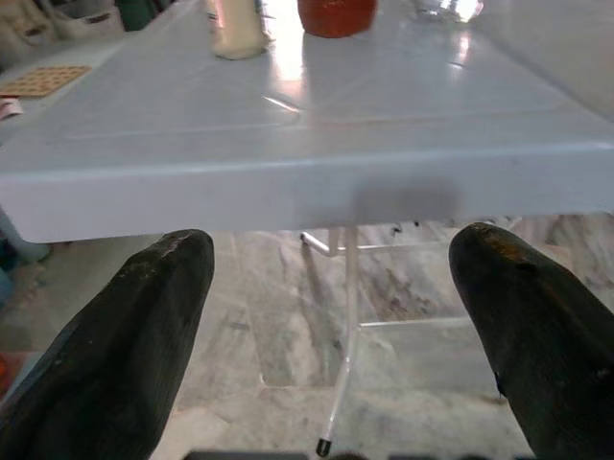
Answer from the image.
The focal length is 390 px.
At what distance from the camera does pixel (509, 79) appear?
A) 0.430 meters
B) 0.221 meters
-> B)
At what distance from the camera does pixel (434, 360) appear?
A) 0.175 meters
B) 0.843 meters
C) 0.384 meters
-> B)
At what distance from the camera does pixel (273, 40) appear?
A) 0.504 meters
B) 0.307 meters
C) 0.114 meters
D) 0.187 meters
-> B)
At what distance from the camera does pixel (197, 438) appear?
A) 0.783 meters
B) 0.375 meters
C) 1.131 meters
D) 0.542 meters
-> A)
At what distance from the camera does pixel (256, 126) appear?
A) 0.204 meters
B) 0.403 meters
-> A)
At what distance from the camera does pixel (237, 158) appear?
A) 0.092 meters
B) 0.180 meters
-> B)
